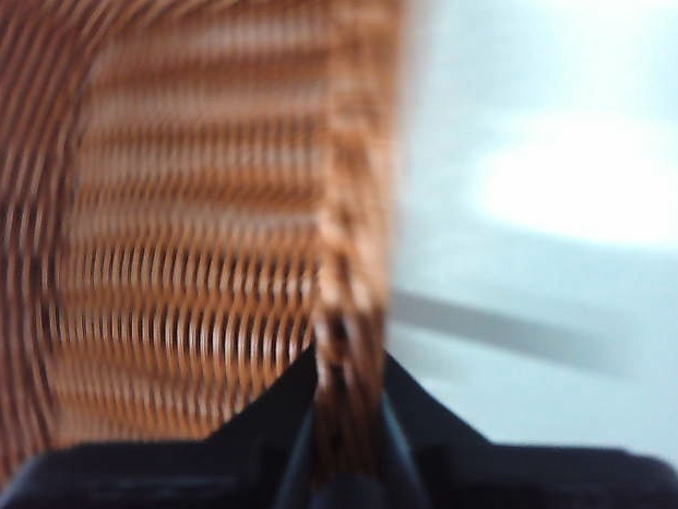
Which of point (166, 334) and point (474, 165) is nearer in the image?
point (474, 165)

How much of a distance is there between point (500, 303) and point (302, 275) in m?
0.065

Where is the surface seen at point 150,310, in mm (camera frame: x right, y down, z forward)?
(-73, 22, 192)

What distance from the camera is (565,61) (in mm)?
150

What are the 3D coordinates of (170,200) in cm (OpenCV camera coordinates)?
(-6.6, -2.1, 19.3)

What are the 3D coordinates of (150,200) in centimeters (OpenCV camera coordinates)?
(-7.5, -2.2, 19.8)

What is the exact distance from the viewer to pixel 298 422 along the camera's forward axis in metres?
0.086

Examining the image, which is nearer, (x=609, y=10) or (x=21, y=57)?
(x=609, y=10)

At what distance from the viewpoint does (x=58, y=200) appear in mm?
222

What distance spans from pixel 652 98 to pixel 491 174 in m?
0.048

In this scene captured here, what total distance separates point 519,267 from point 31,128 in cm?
21.1

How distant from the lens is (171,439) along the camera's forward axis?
18.1 centimetres

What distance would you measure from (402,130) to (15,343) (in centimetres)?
18.5

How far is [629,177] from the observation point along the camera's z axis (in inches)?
5.59

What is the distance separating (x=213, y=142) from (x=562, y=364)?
0.143 meters

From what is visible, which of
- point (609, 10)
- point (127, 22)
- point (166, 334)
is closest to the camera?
point (609, 10)

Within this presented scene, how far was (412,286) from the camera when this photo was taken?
16.9cm

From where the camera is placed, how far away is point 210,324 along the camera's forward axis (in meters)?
0.180

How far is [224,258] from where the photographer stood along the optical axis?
0.180m

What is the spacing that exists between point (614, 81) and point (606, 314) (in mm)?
68

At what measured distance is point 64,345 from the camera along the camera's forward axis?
0.698 feet

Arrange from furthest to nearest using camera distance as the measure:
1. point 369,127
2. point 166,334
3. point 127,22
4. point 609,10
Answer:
point 127,22
point 166,334
point 609,10
point 369,127

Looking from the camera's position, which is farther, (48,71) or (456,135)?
(48,71)
